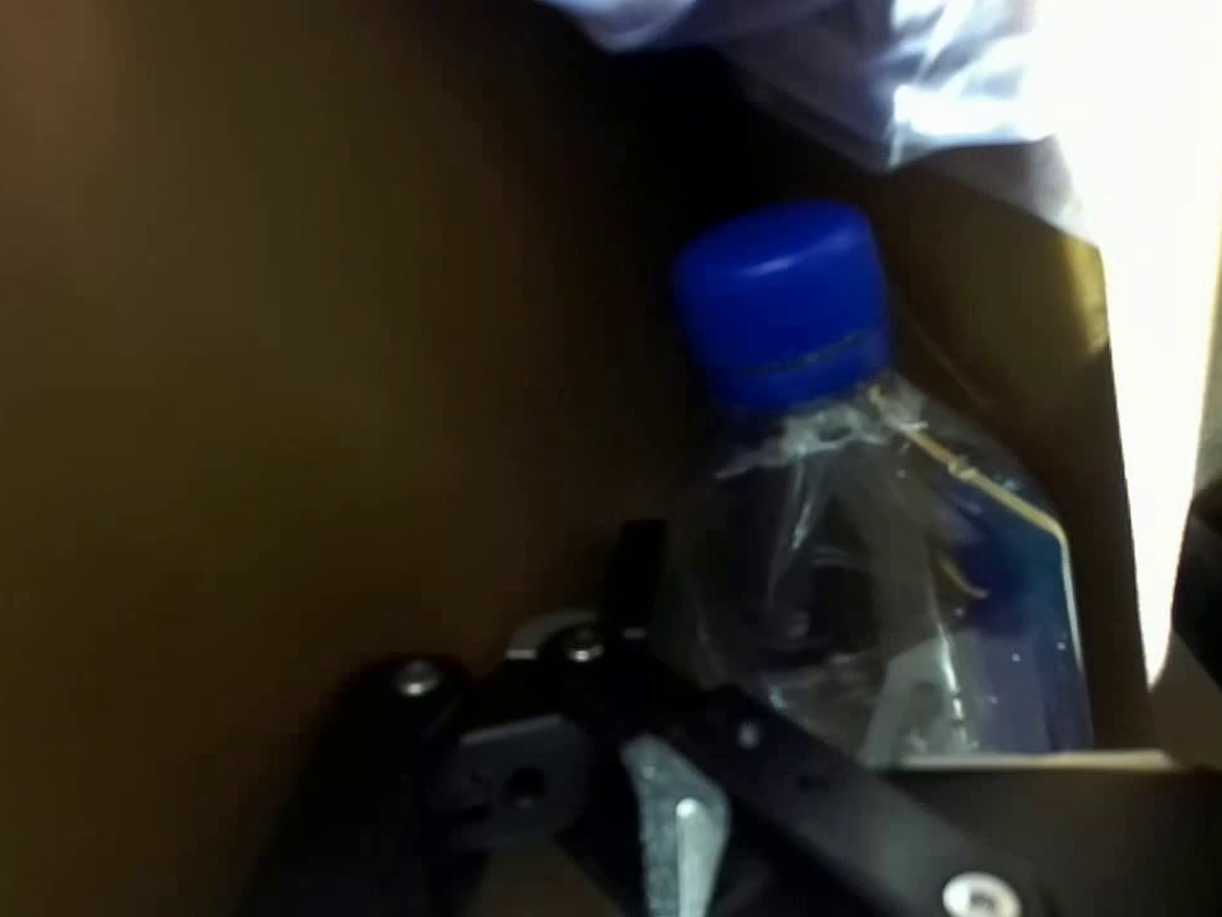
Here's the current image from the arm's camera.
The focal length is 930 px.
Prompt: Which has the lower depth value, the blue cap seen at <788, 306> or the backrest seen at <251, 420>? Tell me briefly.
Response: Should be the backrest.

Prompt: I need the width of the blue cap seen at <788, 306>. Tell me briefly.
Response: About 3.1 centimeters, judging by the image.

